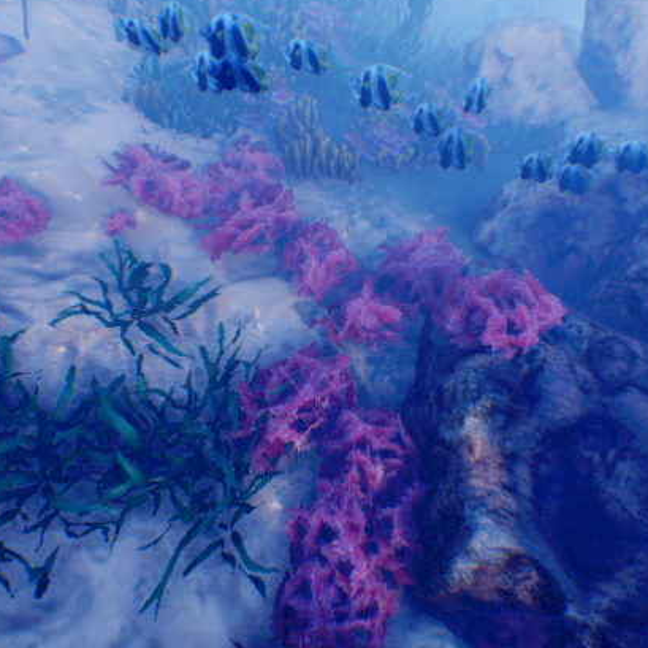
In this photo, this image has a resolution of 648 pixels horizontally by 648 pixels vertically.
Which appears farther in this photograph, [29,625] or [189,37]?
[189,37]

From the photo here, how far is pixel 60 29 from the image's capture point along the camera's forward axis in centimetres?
1133

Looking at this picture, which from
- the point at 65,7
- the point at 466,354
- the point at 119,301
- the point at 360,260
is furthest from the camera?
the point at 65,7

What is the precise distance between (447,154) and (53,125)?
690 cm

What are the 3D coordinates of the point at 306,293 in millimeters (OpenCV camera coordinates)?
(-263, -431, 7335)

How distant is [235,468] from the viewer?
5.42 meters

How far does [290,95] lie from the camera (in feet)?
36.8

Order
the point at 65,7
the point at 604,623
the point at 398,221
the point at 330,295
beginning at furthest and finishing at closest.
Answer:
1. the point at 65,7
2. the point at 398,221
3. the point at 330,295
4. the point at 604,623

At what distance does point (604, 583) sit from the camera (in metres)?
4.48

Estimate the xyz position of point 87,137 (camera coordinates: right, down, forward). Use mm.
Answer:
(-4283, -3377, 9106)

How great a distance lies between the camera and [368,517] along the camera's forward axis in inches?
216

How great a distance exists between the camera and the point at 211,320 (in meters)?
6.94

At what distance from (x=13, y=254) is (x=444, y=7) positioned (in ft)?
77.2

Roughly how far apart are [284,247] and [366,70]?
2.71m

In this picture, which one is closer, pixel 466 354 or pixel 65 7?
pixel 466 354

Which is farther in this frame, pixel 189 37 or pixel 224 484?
pixel 189 37

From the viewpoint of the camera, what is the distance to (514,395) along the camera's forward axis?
5616 millimetres

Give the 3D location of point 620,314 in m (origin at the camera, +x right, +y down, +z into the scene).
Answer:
(3.96, -0.12, 6.91)

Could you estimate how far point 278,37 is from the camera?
37.8 ft

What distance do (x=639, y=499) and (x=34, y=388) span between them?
643 cm

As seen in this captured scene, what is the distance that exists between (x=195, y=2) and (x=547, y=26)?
28.6ft

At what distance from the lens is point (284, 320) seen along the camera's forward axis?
711 cm

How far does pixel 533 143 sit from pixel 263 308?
8.54 m
